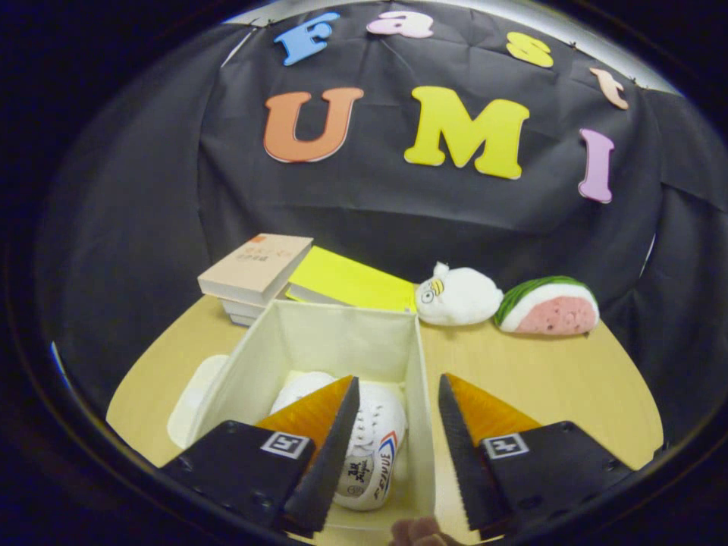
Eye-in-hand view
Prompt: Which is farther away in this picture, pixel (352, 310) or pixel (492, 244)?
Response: pixel (492, 244)

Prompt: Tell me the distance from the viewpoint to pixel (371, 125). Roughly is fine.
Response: 556 mm

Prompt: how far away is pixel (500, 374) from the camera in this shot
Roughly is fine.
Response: 346 mm

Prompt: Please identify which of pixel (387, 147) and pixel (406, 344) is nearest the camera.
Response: pixel (406, 344)

